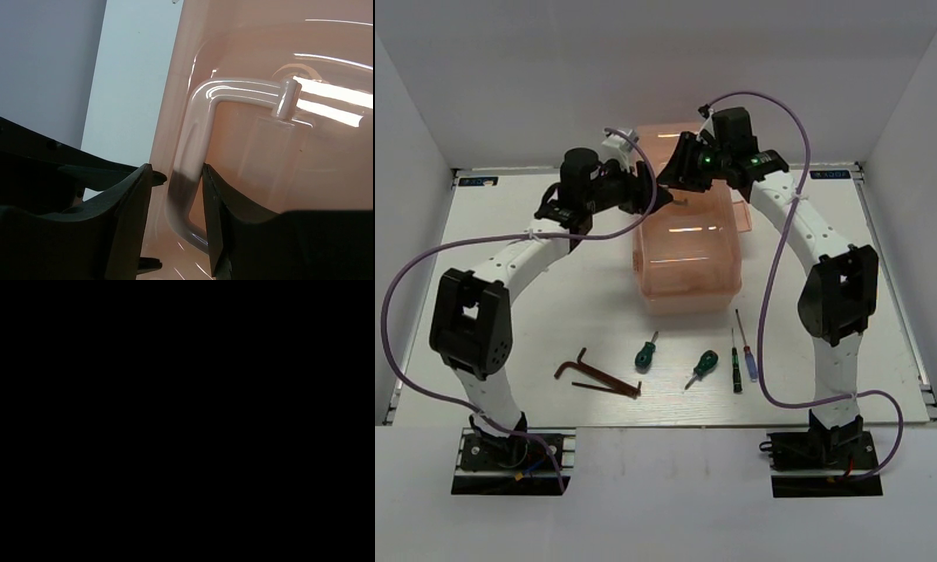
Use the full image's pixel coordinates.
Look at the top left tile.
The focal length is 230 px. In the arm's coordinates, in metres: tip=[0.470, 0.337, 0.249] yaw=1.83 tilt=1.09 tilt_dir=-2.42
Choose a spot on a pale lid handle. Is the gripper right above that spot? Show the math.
Pale lid handle: at (192, 140)
Spot straight below the gripper: (183, 168)
Error right in the image: about 0.008 m
Error up in the image: about 0.019 m
Image right, in the arm's axes = (cos(yaw), sin(yaw)) = (cos(1.83), sin(1.83)) = (-0.256, 0.967)
Image up, in the arm's axes = (-sin(yaw), cos(yaw)) = (-0.967, -0.256)
Move = error right * image right + error up * image up = 0.008 * (-0.256, 0.967) + 0.019 * (-0.967, -0.256) = (-0.020, 0.003) m
Target = tip + move = (0.470, 0.337) + (-0.020, 0.003) = (0.450, 0.340) m
Distance to move = sqrt((-0.020)^2 + 0.003^2) = 0.02022 m
Lined up (within 0.02 m)? 0.02022 >= 0.02, so no
